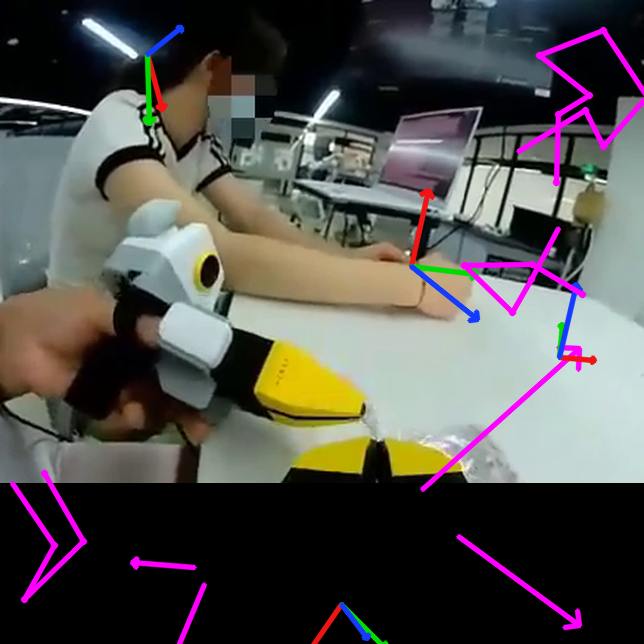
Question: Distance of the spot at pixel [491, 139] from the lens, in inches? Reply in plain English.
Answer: From the viewpoint of this photo, the spot at pixel [491, 139] is 168.4 in away.

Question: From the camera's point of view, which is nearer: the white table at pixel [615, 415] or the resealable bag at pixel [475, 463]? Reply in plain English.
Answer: Measured from the camera, the closer of the white table at pixel [615, 415] and the resealable bag at pixel [475, 463] is the resealable bag.

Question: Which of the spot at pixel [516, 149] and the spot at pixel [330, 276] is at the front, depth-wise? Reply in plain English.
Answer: Measured from the camera, the closer of the spot at pixel [516, 149] and the spot at pixel [330, 276] is the spot at pixel [330, 276].

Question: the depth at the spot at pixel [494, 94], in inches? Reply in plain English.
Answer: From where the picture was taken, the spot at pixel [494, 94] is about 20.8 in away.

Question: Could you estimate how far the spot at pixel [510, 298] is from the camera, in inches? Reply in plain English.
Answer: The spot at pixel [510, 298] sits 22.0 in from the camera.

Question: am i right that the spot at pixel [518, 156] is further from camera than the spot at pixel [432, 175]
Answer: Yes.

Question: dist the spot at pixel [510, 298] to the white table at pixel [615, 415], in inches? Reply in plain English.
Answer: The 3D distance between the spot at pixel [510, 298] and the white table at pixel [615, 415] comes to 15.4 in.

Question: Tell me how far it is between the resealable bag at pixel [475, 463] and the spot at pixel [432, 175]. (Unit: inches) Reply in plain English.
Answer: The real-world distance between the resealable bag at pixel [475, 463] and the spot at pixel [432, 175] is approximately 23.5 in.

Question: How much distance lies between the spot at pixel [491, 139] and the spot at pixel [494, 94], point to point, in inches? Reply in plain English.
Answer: The Euclidean distance from the spot at pixel [491, 139] to the spot at pixel [494, 94] measures 181.4 in.

